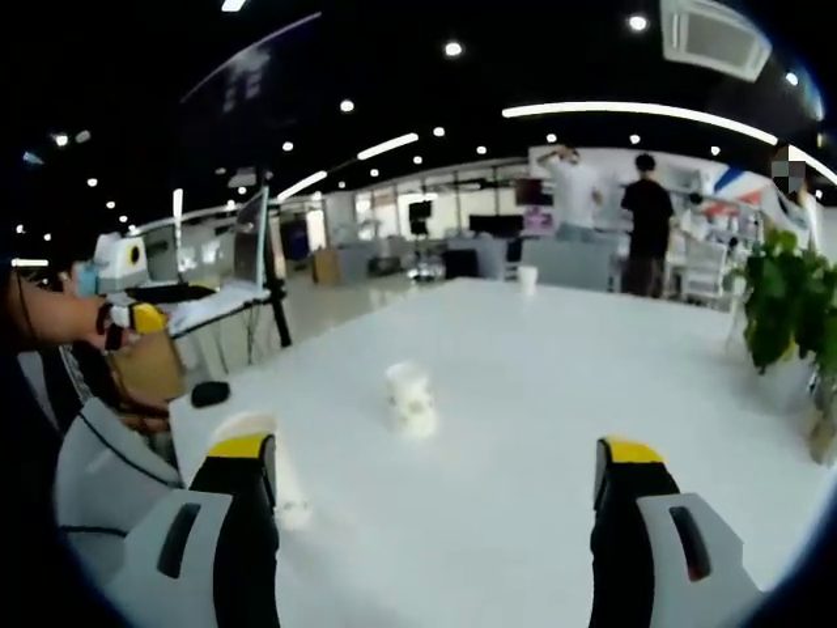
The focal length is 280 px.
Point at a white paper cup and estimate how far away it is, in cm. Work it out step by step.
Pixel: (411, 402)
Endpoints: (390, 403), (432, 397)
Size in the image = sqrt((432 - 390)^2 + (403 - 397)^2) = 42 px
True size: about 5.1 cm
Distance from the camera = focal length * true size / size in the image = 280 * 5.1 / 42 = 34.0 cm
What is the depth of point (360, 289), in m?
4.68
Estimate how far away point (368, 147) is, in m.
4.24
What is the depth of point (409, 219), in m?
4.66
